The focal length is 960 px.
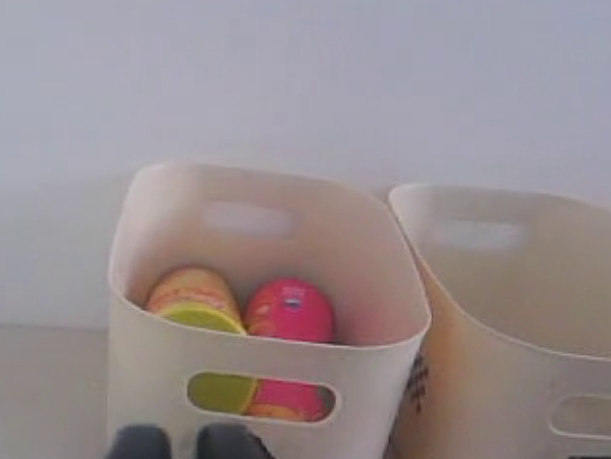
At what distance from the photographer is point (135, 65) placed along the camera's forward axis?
0.649m

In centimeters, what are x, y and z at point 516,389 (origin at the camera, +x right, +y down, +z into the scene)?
(11.1, 8.6, 52.9)

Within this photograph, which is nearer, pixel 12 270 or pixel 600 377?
pixel 600 377

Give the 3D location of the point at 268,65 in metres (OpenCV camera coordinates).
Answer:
(-0.026, -0.112, 0.667)

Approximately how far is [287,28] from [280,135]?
78 millimetres

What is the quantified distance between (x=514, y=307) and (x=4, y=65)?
43.0 centimetres

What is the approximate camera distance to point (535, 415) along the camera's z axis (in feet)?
1.748

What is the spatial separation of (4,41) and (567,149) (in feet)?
1.342

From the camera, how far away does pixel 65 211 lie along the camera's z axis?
0.686 meters

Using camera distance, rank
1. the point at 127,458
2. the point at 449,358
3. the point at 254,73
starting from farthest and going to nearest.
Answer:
1. the point at 254,73
2. the point at 449,358
3. the point at 127,458

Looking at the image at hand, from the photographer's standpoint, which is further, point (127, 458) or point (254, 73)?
point (254, 73)

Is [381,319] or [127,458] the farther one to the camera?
[381,319]

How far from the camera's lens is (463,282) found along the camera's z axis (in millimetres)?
773

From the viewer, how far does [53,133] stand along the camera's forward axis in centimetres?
65.9

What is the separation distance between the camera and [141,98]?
660mm

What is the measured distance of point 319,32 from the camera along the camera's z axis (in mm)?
662

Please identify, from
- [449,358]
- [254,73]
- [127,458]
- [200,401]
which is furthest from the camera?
[254,73]

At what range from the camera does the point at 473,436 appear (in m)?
0.554

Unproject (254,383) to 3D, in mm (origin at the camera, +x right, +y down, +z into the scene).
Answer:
(-27, 82, 509)

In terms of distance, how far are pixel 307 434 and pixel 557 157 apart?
336mm

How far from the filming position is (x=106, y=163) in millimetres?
676

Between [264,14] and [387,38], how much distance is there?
87 millimetres

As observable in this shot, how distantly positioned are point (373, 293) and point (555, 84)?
0.204m
